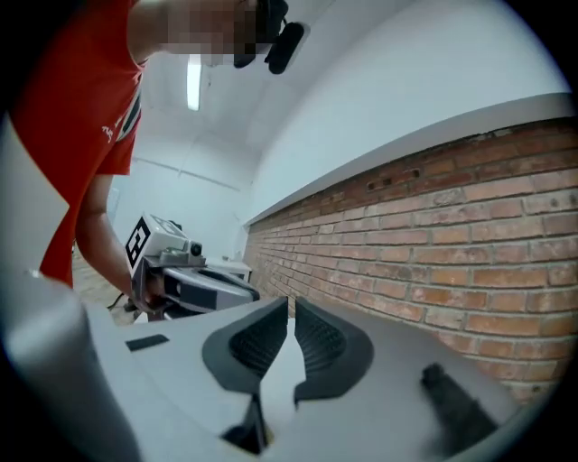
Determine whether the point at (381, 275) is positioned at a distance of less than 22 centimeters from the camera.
Nope
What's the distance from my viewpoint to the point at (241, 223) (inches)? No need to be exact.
Roughly 100 inches
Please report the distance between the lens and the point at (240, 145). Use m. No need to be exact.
Roughly 2.71 meters
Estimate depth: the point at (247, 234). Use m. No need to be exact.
Roughly 2.58 meters
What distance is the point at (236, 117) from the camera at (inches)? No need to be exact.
Roughly 82 inches
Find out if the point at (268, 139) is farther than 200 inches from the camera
Nope
